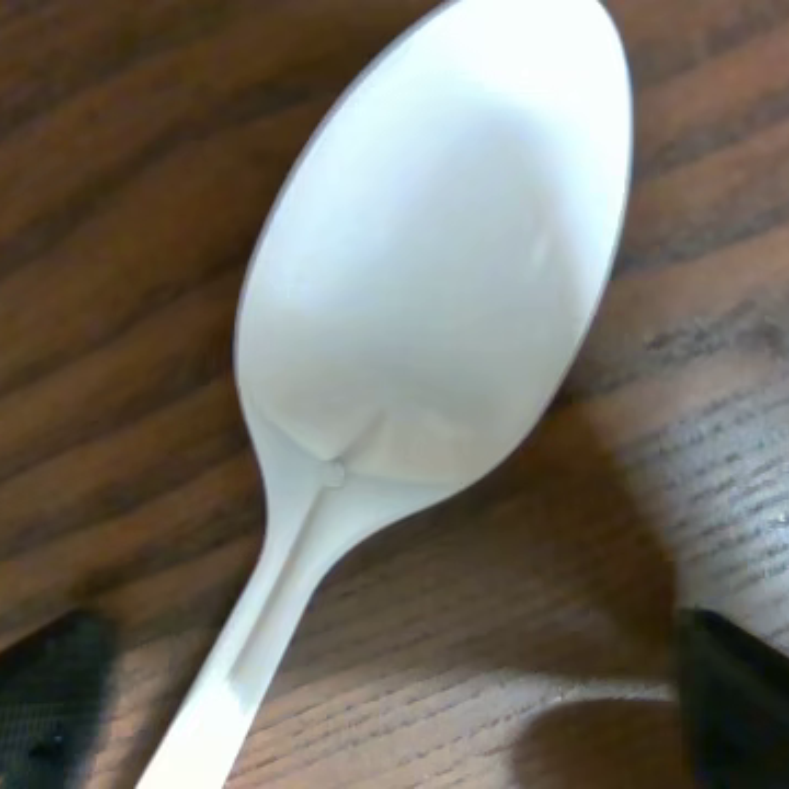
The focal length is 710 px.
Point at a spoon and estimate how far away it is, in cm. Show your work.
Location: (430, 266)
Endpoints: (234, 338), (507, 453)
Span in the image = √((507 - 234)² + (453 - 338)²) = 296 px
Physical span ≈ 3.6 cm
Distance from the camera = focal length × physical span / span in the image = 710 × 3.6 / 296 = 8.6 cm
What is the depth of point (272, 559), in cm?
9.3
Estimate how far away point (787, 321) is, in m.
0.09
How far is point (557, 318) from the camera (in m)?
0.08
